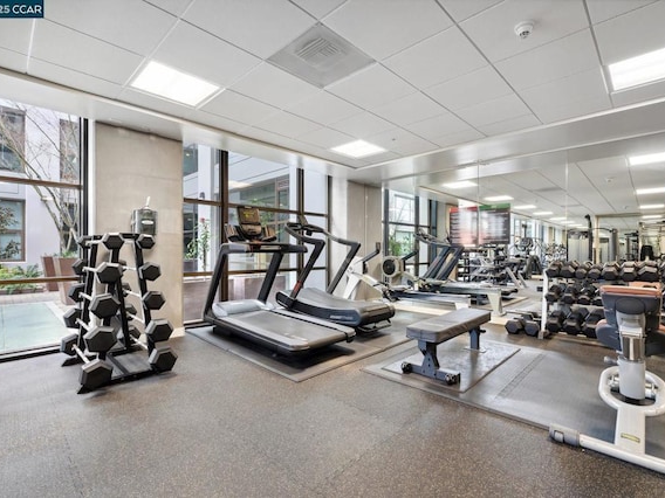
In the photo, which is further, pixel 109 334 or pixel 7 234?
pixel 7 234

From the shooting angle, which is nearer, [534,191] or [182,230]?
[182,230]

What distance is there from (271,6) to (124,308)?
332cm

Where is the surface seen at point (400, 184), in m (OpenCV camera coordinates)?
(1.60, -1.50, 7.79)

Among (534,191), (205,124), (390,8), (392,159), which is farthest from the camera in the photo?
(534,191)

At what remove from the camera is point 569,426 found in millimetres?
2331

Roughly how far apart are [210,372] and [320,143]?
3581 mm

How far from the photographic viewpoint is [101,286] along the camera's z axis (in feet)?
14.3

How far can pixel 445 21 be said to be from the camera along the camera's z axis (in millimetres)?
2475

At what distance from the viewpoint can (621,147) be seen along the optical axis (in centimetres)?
472

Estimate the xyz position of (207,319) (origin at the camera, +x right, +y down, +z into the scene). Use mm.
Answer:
(-1770, 1013, 4918)

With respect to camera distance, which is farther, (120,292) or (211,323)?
(211,323)

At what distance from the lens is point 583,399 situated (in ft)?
8.93

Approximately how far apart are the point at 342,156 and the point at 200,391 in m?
4.32

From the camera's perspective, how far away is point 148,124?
173 inches

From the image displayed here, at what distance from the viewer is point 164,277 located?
4.87 metres

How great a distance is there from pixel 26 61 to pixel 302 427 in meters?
3.90

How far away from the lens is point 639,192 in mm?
6431

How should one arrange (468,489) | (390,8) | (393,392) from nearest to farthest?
1. (468,489)
2. (390,8)
3. (393,392)

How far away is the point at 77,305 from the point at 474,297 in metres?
6.92

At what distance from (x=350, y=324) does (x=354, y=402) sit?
1898mm

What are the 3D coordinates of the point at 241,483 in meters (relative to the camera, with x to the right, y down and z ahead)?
(-0.49, 1.27, 1.86)

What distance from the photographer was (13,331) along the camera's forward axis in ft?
13.6
